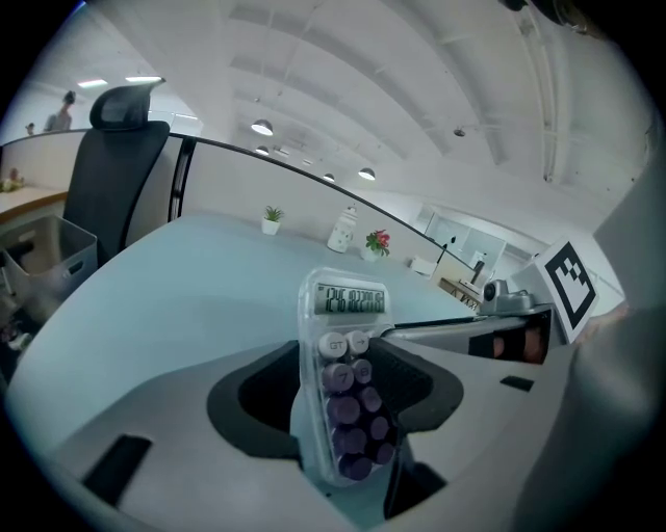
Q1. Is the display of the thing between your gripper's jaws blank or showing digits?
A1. Showing digits

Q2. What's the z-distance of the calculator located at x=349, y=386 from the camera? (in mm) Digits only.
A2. 83

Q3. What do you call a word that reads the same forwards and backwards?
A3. A palindrome

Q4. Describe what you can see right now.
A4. My gripper is around a clear-cased calculator with purple and white round keys, over a pale table with small potted plants, with an office chair and a white ceiling with hanging lamps beyond.

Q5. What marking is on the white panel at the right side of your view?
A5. It has a black and white square marker pattern, like a fiducial tag.

